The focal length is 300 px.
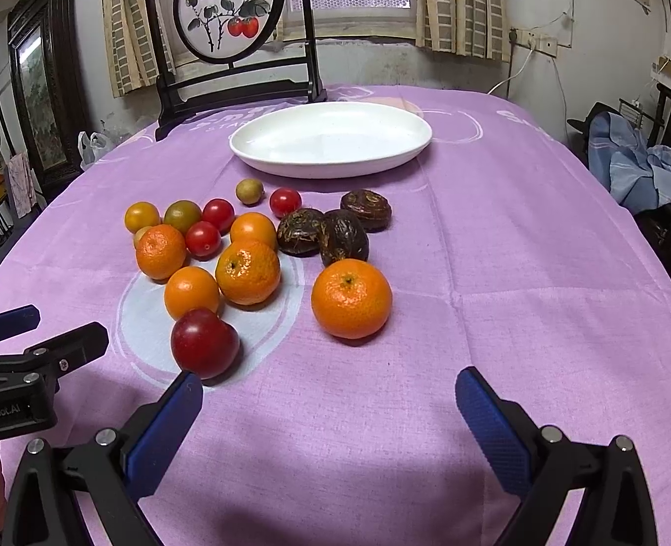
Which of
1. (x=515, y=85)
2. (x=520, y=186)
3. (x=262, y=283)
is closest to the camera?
(x=262, y=283)

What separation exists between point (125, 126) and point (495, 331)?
5.774 feet

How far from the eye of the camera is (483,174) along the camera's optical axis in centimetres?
30.1

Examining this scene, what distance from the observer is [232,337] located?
15.3 centimetres

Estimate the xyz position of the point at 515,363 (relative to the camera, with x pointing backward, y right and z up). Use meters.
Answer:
(-0.148, 0.105, -0.051)

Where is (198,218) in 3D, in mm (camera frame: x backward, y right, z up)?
(-245, -120, 49)

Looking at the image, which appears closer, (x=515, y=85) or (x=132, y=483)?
(x=132, y=483)

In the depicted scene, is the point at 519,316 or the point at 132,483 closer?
the point at 132,483

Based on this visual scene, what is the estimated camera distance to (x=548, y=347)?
15.0 centimetres

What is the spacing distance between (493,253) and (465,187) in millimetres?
101

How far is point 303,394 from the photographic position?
15.1cm

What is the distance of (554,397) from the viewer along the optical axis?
128 millimetres

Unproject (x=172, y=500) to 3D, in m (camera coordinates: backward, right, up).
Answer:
(-0.105, -0.083, -0.115)

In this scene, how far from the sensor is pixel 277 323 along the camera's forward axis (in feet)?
0.612

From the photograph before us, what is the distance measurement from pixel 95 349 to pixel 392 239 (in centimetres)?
21.6

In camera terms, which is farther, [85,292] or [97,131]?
[97,131]

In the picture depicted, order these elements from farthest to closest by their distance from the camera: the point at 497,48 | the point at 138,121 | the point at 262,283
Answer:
the point at 138,121, the point at 497,48, the point at 262,283

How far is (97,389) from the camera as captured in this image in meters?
0.149

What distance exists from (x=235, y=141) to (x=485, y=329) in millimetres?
347

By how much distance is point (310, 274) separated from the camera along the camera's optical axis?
216mm

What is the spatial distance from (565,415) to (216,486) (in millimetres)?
190

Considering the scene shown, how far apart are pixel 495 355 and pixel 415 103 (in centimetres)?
48.4

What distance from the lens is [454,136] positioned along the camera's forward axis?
0.375m
